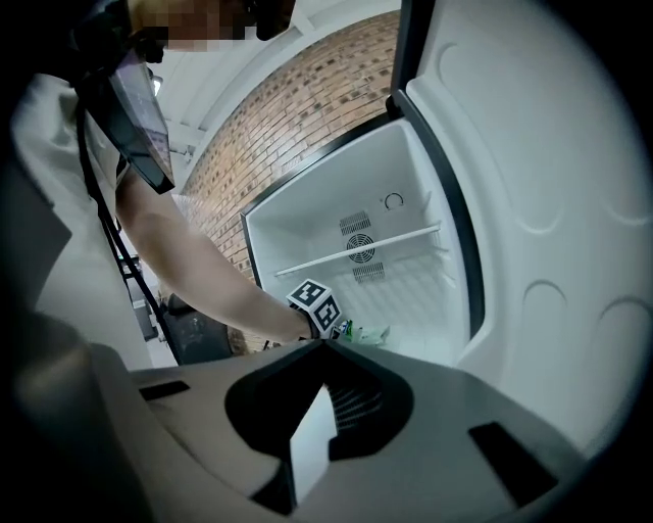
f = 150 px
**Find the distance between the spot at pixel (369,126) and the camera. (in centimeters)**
approximately 17.5 centimeters

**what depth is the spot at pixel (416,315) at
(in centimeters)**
approximately 34.6 centimeters

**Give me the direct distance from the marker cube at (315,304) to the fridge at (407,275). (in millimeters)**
approximately 257 millimeters

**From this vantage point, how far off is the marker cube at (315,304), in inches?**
approximately 9.2 inches

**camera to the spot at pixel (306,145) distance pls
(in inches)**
approximately 23.9 inches

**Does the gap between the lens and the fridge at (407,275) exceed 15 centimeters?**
yes

